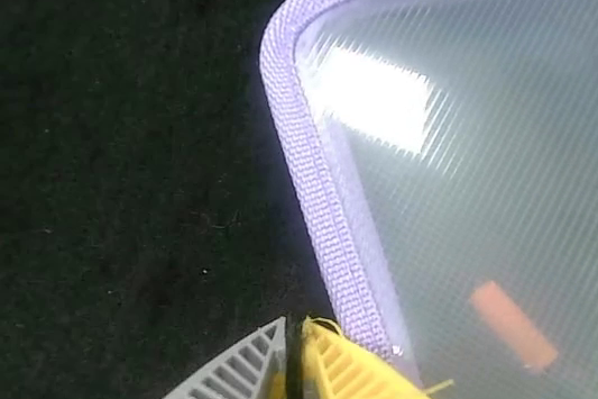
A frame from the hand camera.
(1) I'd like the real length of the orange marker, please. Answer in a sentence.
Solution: Measured end to end, the orange marker is approximately 29 mm.
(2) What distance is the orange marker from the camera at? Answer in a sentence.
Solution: Looking through the camera, the orange marker is about 146 mm away.
